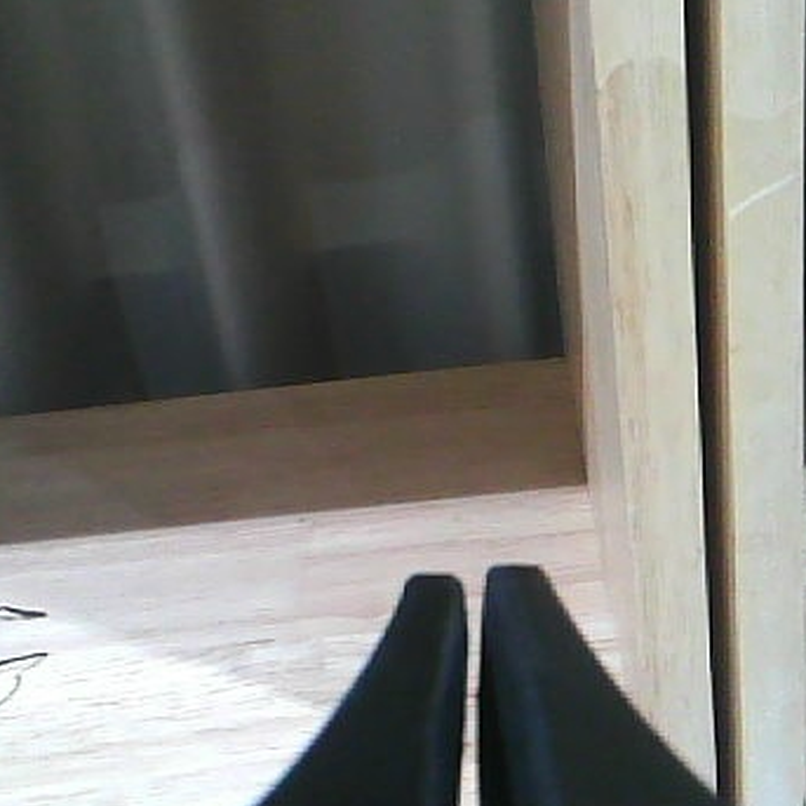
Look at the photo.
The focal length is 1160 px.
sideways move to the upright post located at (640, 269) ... 37 mm right
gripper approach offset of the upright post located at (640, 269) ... 135 mm
